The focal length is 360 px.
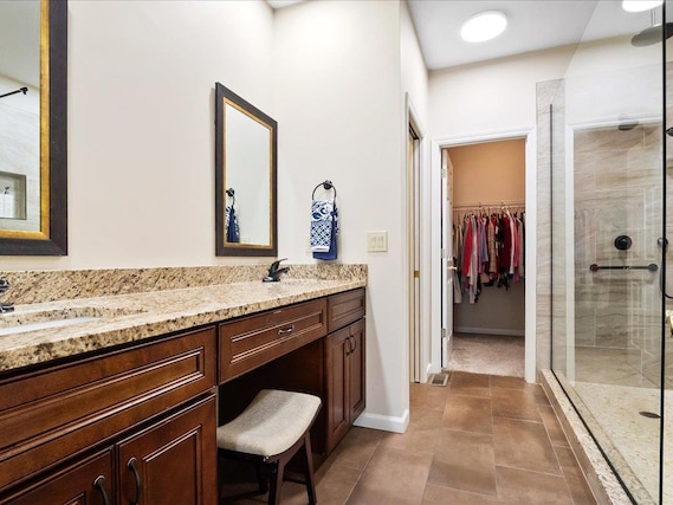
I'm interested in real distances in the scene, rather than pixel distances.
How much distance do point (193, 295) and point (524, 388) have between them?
259 cm

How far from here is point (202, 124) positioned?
1.83 metres

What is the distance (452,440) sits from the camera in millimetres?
2001

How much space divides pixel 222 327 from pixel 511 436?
186 centimetres

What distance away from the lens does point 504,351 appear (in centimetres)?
381

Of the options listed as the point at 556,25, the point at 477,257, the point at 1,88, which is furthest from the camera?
the point at 477,257

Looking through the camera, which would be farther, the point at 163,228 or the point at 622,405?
the point at 622,405

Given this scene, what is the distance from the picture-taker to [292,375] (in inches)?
69.7

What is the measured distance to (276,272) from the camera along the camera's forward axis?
7.11ft

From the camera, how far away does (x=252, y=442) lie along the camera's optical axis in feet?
3.74

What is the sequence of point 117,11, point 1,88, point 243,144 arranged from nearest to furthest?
1. point 1,88
2. point 117,11
3. point 243,144

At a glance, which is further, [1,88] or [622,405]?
[622,405]

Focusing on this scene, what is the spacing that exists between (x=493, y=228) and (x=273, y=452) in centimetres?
394

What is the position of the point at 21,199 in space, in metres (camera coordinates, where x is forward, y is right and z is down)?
(1.15, -0.99, -0.17)

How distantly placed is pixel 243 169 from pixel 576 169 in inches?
91.5

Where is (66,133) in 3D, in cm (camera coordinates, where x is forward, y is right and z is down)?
(125, -93, -41)

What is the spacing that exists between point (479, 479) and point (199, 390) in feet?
4.68

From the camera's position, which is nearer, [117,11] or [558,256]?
[117,11]

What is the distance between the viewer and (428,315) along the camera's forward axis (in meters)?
3.03

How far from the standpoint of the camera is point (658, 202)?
1.76m

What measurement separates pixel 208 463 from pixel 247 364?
283mm

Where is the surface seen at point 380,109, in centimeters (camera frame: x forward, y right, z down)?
(215, 27, -87)

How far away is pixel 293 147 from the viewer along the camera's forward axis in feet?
7.83
